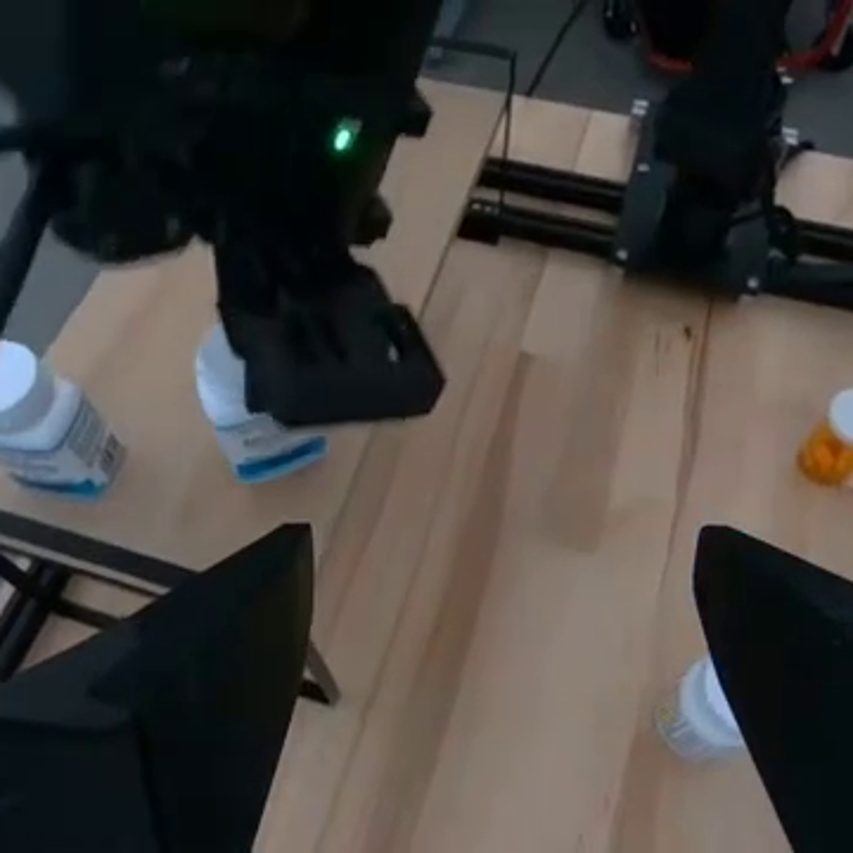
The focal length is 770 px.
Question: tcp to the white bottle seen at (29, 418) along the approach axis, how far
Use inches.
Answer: ~8.6 inches

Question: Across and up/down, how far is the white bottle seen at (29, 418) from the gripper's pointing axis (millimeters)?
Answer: Left: 193 millimeters, down: 51 millimeters

